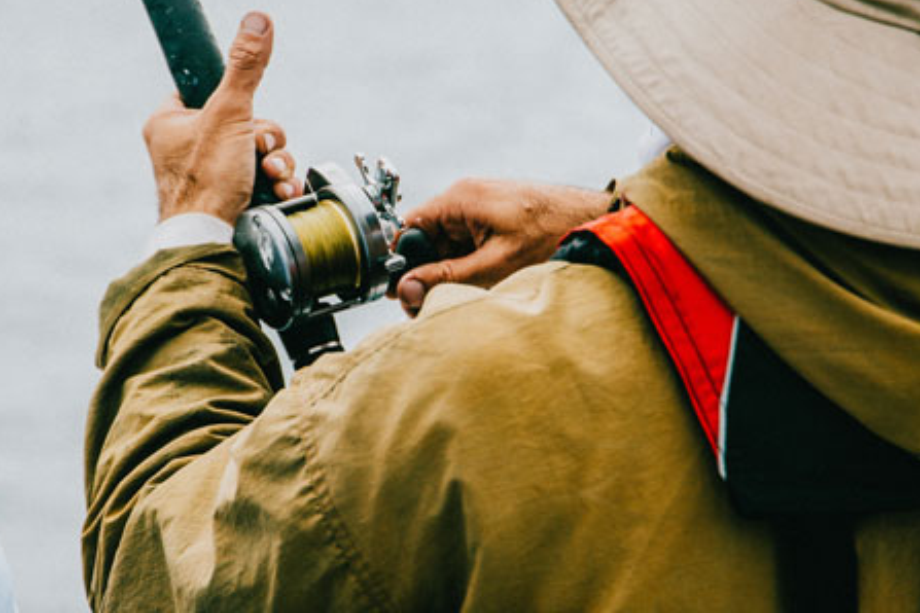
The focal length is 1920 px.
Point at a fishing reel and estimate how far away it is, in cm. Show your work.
Location: (324, 243)
Edge pixels: (254, 299), (400, 182)
Apparent size = sqrt((400 - 254)^2 + (299 - 182)^2) = 187 px
Physical size ≈ 10.5 cm
Distance = focal length * physical size / apparent size = 1920 * 10.5 / 187 = 107.8 cm
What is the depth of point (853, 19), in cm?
77.2
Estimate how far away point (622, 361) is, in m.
0.779
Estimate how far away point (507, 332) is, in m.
0.782
